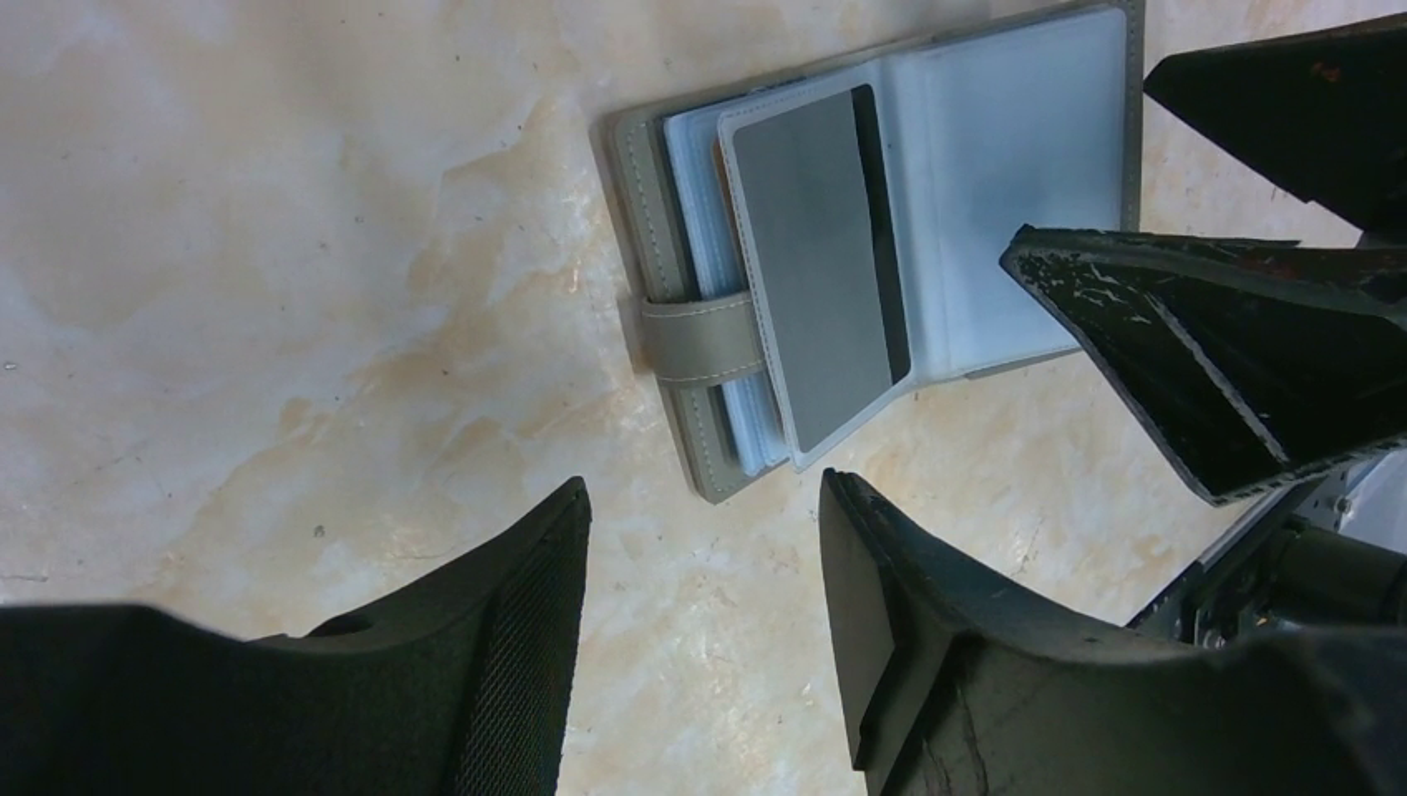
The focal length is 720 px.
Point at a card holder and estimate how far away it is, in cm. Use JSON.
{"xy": [949, 136], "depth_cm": 19.7}
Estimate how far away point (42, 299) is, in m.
0.118
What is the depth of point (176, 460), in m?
0.133
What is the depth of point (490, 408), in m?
0.164
